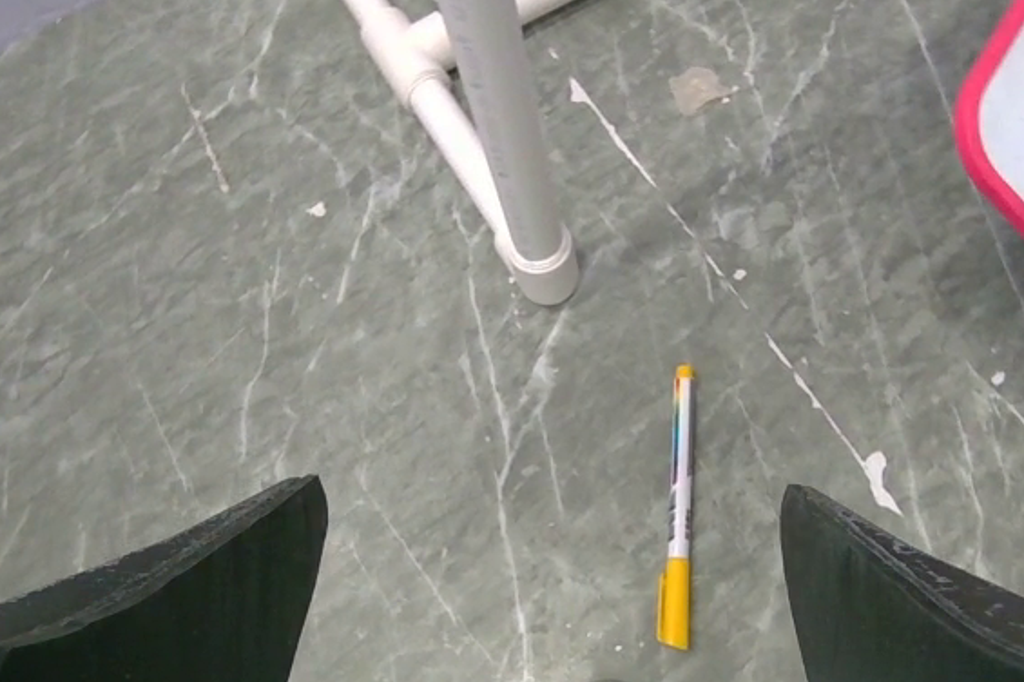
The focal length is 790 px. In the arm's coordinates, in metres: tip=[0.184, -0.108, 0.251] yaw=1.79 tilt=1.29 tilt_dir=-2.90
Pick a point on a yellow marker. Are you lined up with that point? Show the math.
Yellow marker: pixel (673, 624)
Spot straight below the gripper: (619, 637)
Gap right in the image ≈ 0.026 m
Gap up in the image ≈ 0.005 m
Image right, in the arm's axes = (cos(yaw), sin(yaw)) = (cos(1.79), sin(1.79)) = (-0.217, 0.976)
Image up, in the arm's axes = (-sin(yaw), cos(yaw)) = (-0.976, -0.217)
Move = gap right * image right + gap up * image up = 0.026 * (-0.217, 0.976) + 0.005 * (-0.976, -0.217) = (-0.011, 0.024) m
Goal = tip + move = (0.184, -0.108) + (-0.011, 0.024) = (0.173, -0.084) m
Length of the move = sqrt((-0.011)^2 + 0.024^2) = 0.026 m
Lined up (within 0.02 m)? 0.026 >= 0.02, so no
